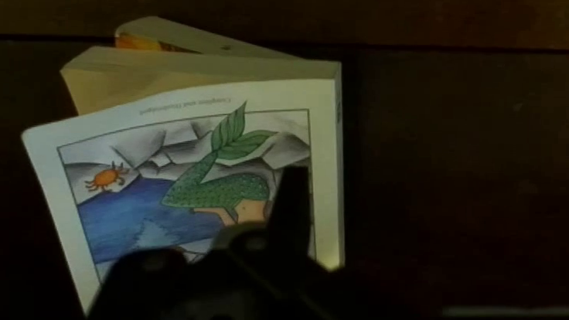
- Does point (x=461, y=178) lie beyond 20 cm of the camera?
- yes
- What's the z-distance of point (x=265, y=174) from the camera, in centimetres?
- 27.1 cm
- nearer the camera? point (x=117, y=7) or point (x=550, y=104)
- point (x=550, y=104)
- Camera distance of point (x=469, y=36), in centimetres?
- 27.3 cm
